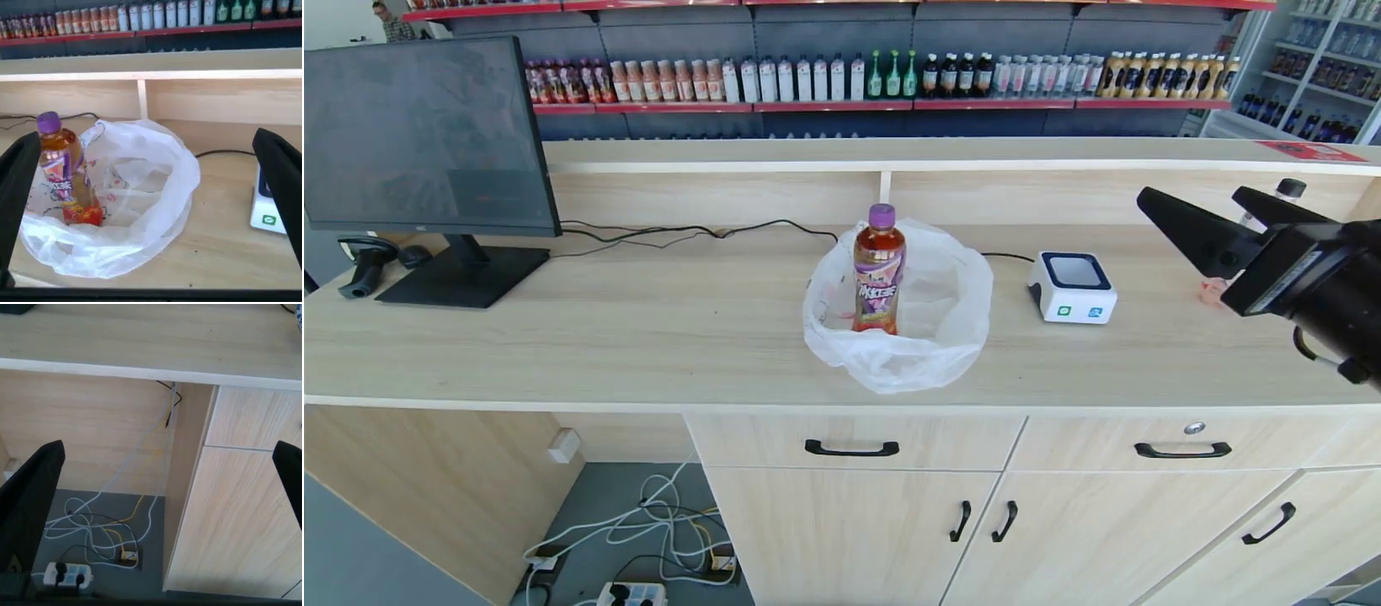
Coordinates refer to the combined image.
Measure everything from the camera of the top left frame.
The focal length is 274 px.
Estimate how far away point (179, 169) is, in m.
0.448
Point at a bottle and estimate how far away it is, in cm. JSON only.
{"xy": [60, 171], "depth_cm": 33.4}
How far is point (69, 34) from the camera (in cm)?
232.1
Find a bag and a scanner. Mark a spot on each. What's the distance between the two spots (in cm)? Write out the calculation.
Bag: at (154, 185), depth ~ 51.9 cm
Scanner: at (267, 213), depth ~ 38.4 cm
Offset across the image ~ 14.8 cm
Depth offset = 51.9 - 38.4 = 13.5 cm
Distance = sqrt(offset across the image**2 + depth offset**2) = sqrt(14.8**2 + 13.5**2) = 20.0 cm
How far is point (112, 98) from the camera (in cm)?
74.7
